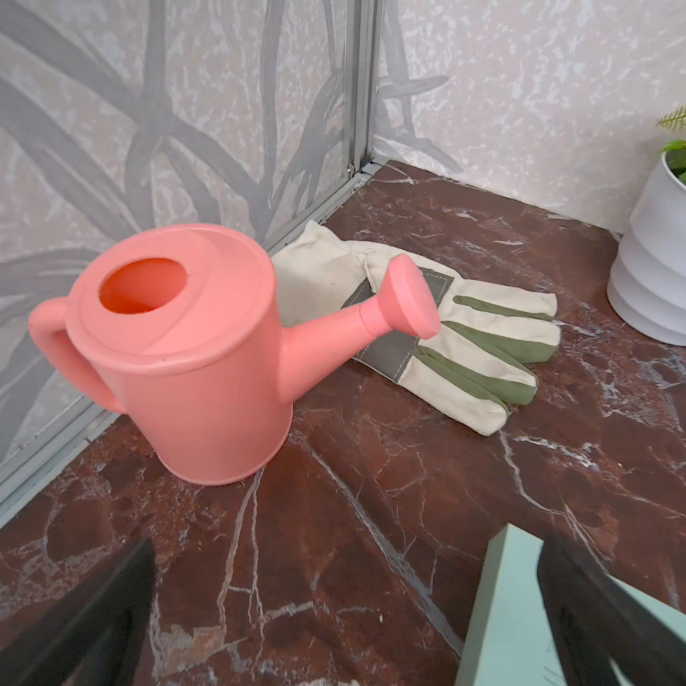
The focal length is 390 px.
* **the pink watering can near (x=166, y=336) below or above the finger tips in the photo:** above
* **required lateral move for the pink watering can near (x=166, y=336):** left
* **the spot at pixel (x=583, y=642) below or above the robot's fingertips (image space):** below
